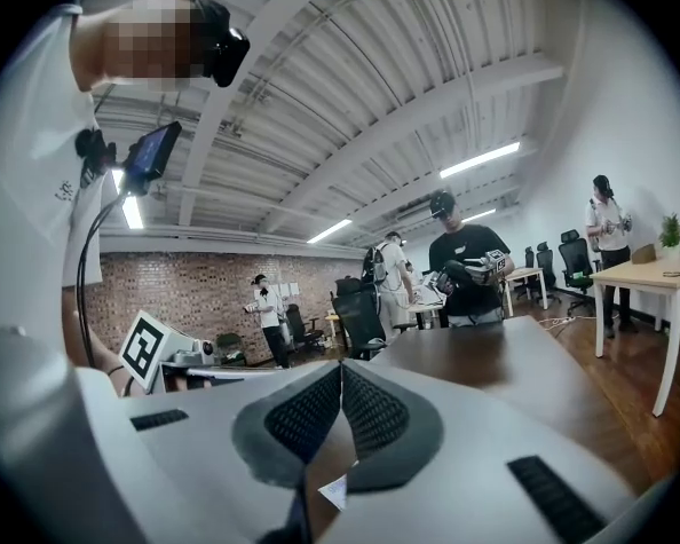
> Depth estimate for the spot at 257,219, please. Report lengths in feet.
11.2
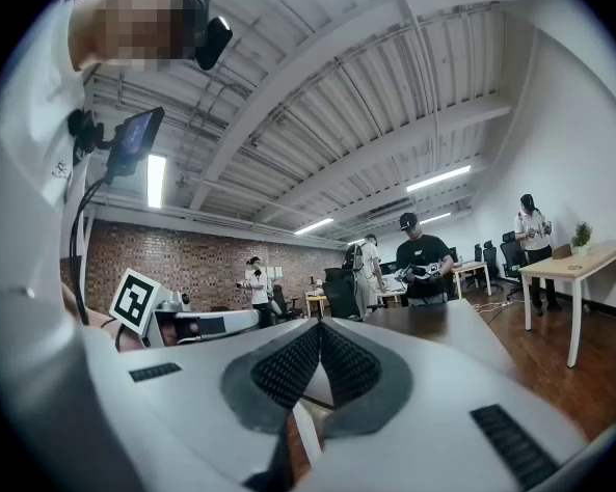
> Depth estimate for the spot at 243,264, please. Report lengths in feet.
12.5
